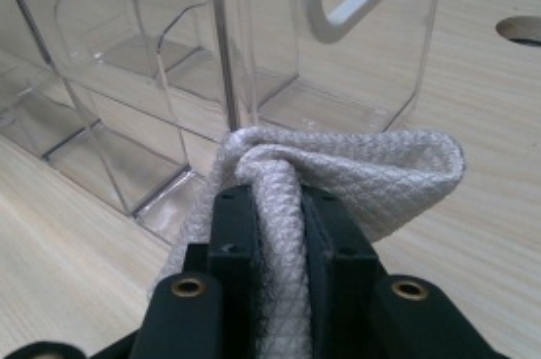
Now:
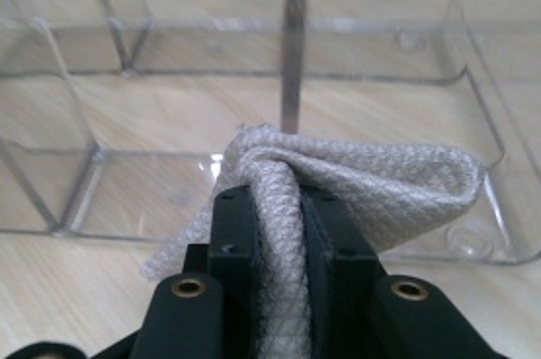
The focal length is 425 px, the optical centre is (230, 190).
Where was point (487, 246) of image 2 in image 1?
hidden
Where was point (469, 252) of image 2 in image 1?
hidden
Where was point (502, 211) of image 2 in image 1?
hidden
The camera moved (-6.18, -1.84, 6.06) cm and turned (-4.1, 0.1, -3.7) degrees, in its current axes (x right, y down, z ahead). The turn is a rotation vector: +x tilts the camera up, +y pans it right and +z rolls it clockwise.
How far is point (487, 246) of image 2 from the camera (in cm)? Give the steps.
In image 1: hidden, so can't triangulate
Depth ≈ 14.1 cm
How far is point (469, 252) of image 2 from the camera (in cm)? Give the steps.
In image 1: hidden, so can't triangulate
Depth ≈ 14.0 cm
